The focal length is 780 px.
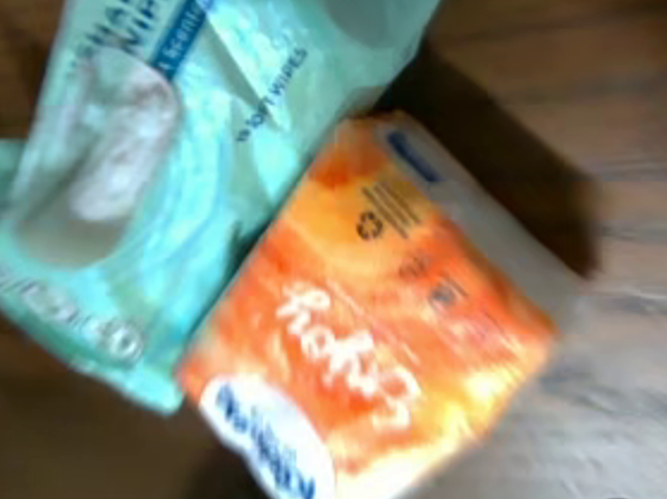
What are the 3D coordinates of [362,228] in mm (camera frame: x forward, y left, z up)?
(131, -5, 3)

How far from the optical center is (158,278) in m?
0.158

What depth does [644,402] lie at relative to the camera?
14.7cm

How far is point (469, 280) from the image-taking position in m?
0.126

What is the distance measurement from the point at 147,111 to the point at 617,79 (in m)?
0.083

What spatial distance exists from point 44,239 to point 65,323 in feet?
0.071

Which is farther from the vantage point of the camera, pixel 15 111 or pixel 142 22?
pixel 15 111

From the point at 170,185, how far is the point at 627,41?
3.34 inches

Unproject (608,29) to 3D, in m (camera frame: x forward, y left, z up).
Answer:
(0.135, -0.047, 0.037)

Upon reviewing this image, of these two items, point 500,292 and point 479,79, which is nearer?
point 500,292

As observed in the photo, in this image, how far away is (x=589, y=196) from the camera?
0.468 feet

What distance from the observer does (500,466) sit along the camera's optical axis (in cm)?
16.5

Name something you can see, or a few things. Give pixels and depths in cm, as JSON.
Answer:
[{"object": "wipes pack", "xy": [168, 139], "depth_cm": 14.3}, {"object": "orange box", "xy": [371, 330], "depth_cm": 13.4}]

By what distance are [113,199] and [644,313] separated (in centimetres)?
10.3

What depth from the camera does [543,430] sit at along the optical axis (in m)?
0.158

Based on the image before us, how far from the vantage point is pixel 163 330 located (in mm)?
166

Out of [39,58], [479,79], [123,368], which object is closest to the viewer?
[479,79]

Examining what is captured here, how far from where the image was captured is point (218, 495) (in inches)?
8.11
